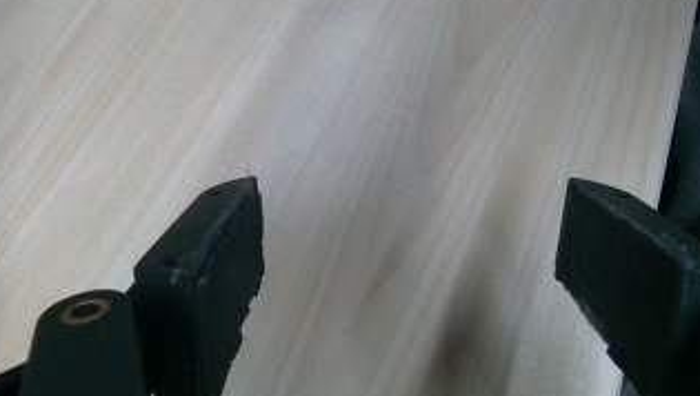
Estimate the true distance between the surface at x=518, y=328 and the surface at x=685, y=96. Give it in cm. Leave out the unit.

19.2

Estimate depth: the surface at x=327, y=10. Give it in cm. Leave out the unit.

18.5

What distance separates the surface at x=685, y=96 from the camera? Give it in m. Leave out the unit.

0.243

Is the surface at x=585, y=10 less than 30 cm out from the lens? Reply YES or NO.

YES

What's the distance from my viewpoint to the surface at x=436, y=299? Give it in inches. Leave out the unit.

5.5

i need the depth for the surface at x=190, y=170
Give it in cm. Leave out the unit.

16.8

